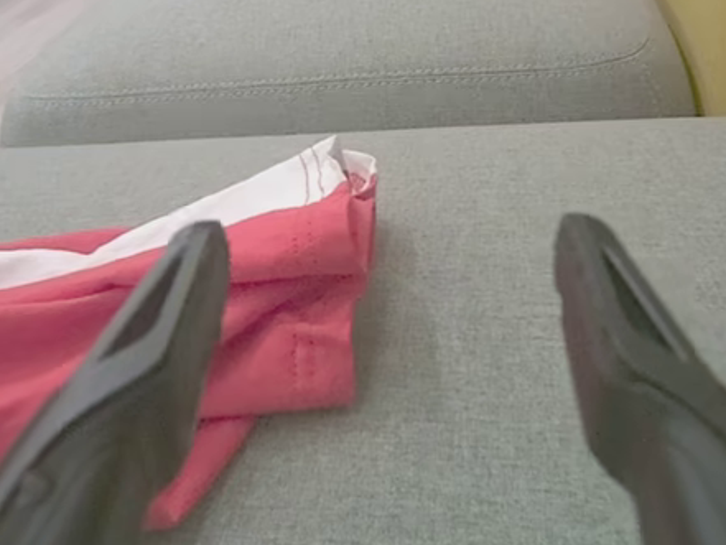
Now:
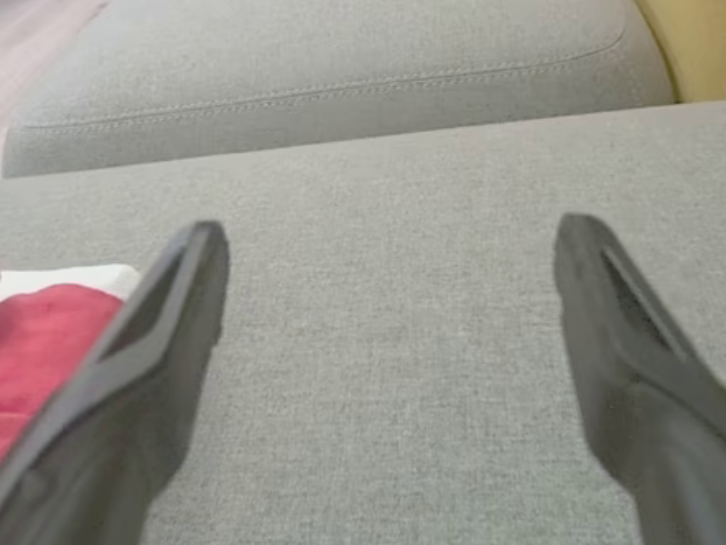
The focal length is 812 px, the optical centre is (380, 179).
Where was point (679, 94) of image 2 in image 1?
[700, 108]
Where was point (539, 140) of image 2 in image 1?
[552, 144]
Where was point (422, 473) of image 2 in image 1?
[401, 493]
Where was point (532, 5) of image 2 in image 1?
[554, 7]
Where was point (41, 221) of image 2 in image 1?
[26, 193]
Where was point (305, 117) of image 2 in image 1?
[311, 106]
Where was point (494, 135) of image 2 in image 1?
[506, 136]
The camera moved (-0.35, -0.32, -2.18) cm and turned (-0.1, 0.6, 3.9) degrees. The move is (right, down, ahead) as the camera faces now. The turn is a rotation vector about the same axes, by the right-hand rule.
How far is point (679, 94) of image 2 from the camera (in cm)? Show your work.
Match in image 1: (700, 108)
Lens distortion: small
Without the rotation = (700, 108) rotated by (0.1, -0.6, -3.9) degrees = (685, 86)
Disparity in y = 86 - 94 = -8 px, too small to triangulate
Depth by eye ≈ 65.3 cm
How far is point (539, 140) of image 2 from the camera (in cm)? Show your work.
Match in image 1: (552, 144)
Lens distortion: small
Without the rotation = (552, 144) rotated by (0.1, -0.6, -3.9) degrees = (540, 131)
Disparity in y = 131 - 140 = -9 px, too small to triangulate
Depth by eye ≈ 42.3 cm
